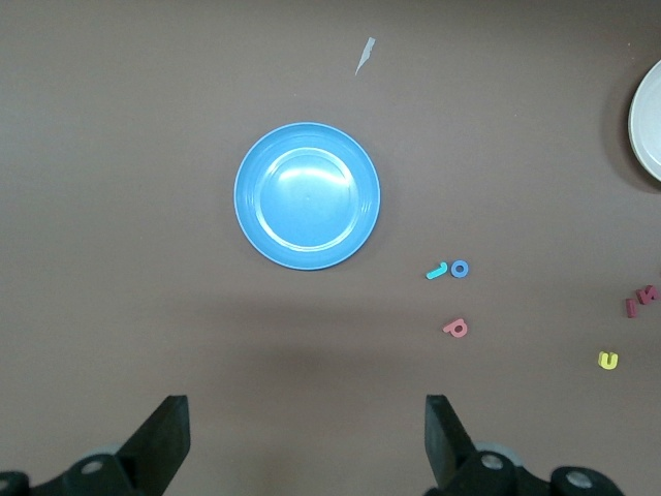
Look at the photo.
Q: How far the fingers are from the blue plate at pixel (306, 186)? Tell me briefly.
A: The fingertips are 422 mm from the blue plate.
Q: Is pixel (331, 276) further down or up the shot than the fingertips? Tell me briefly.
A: In the shot, pixel (331, 276) appears further up.
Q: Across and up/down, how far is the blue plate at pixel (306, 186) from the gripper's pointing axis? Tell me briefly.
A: Shift 28 mm left and 119 mm up.
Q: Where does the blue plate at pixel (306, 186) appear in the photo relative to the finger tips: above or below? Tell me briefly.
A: The blue plate at pixel (306, 186) appears above the finger tips in the photo.
